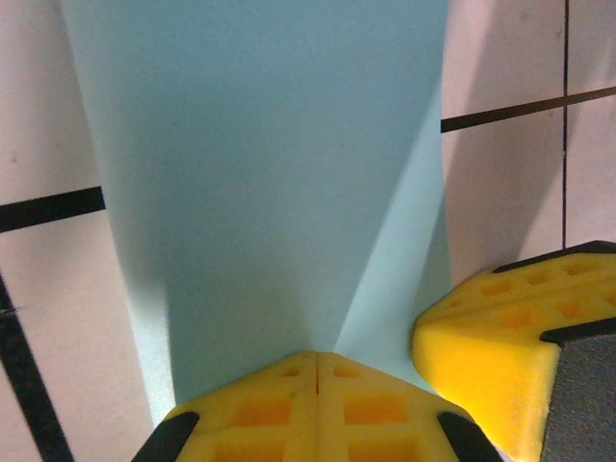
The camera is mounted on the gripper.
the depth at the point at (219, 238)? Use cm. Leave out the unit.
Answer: 7.7
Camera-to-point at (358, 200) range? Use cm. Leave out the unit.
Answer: 9.8
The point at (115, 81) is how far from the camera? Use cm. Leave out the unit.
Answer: 6.3
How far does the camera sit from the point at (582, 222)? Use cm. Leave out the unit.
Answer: 18.8
